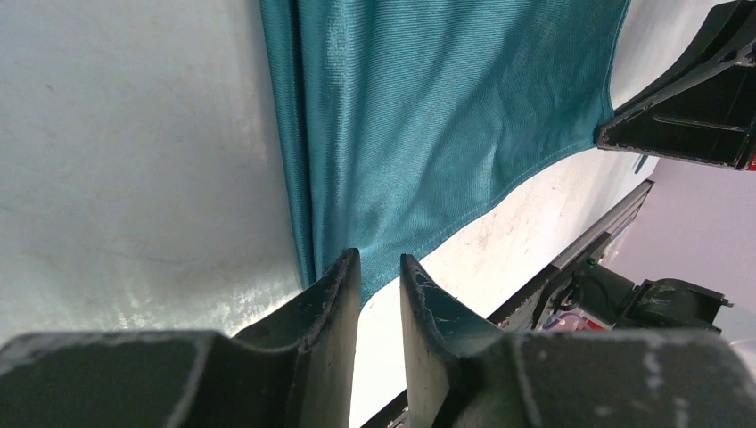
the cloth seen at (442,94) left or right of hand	right
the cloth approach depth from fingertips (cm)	4.8
